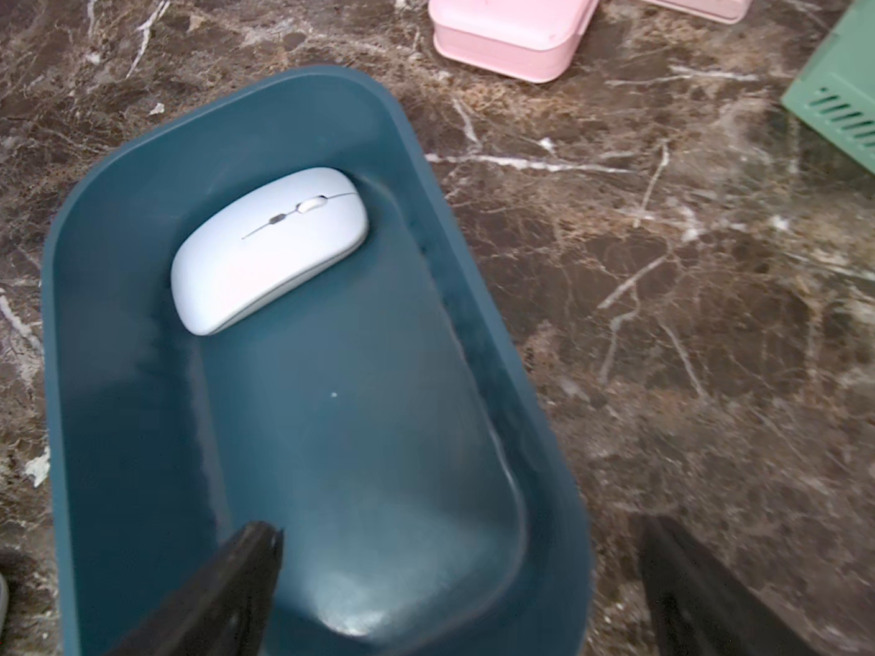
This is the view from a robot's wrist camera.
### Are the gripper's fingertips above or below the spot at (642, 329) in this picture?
The gripper's fingertips appear below the spot at (642, 329) in the picture.

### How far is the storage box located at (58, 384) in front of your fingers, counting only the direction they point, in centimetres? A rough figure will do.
Roughly 7 centimetres ahead of the tips.

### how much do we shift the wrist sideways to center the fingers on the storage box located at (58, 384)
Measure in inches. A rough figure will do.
About 6 inches to the left.

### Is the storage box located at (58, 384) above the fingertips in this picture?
Yes.

